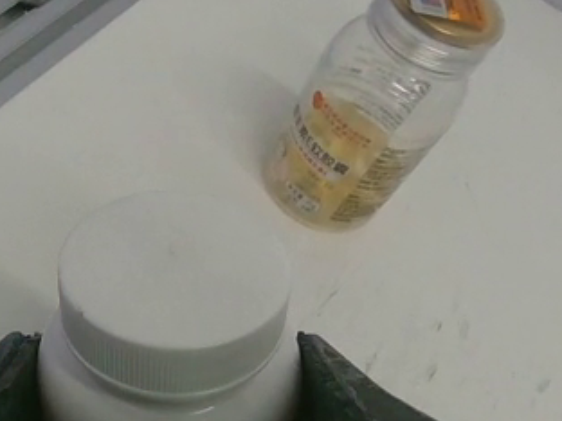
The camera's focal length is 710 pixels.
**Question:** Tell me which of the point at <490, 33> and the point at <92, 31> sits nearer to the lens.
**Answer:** The point at <490, 33>

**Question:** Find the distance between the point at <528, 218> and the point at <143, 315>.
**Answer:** About 267 mm

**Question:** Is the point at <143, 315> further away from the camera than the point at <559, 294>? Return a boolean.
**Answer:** False

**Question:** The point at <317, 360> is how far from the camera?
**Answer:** About 126 mm

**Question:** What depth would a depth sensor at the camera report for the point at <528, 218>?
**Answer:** About 336 mm

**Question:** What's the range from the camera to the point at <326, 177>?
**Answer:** About 262 mm

